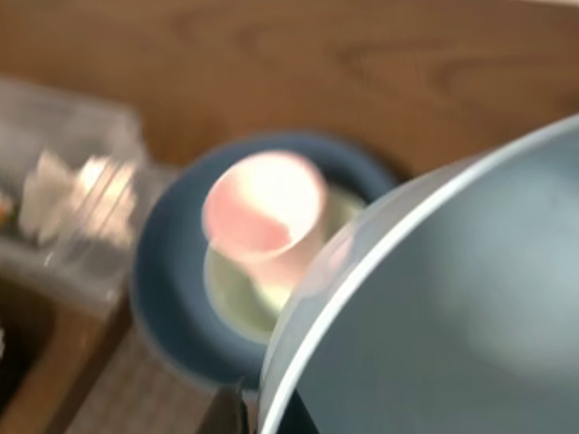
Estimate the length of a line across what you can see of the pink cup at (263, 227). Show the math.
True size ~ 7.8 cm
Opposite edges: (231, 260), (318, 173)
Size in the image = sqrt((318 - 231)**2 + (260 - 173)**2) = 123 px
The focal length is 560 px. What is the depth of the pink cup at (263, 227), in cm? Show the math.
Depth = focal length * true size / size in the image = 560 * 7.8 / 123 = 35.5 cm
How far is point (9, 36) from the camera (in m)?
0.685
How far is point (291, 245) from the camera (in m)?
0.335
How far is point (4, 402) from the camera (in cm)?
44.1
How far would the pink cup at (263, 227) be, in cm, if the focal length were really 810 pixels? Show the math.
Depth = focal length * true size / size in the image = 810 * 7.8 / 123 = 51.4 cm
